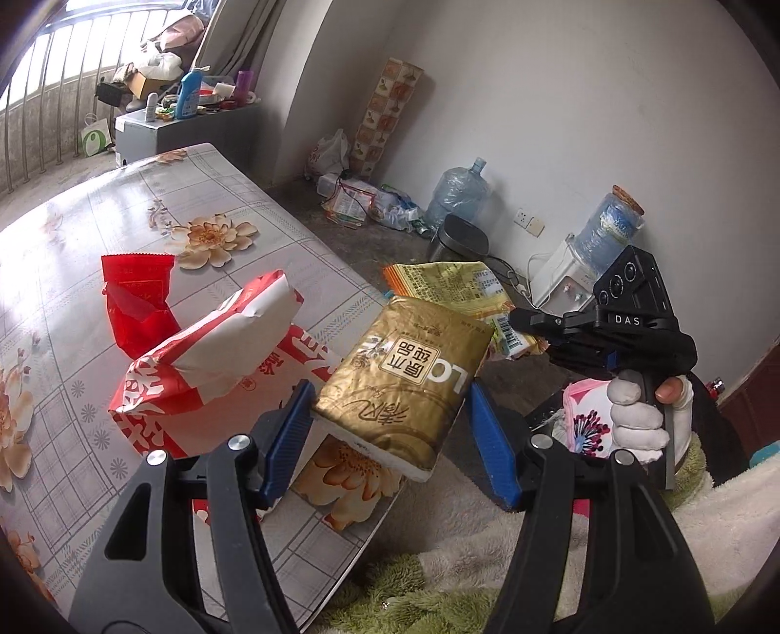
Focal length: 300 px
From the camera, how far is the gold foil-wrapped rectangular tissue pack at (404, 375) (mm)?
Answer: 117 mm or so.
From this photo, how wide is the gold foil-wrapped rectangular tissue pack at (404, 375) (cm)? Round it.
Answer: Close to 5 cm.
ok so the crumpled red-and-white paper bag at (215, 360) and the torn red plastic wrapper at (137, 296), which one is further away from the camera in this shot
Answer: The more distant is the torn red plastic wrapper.
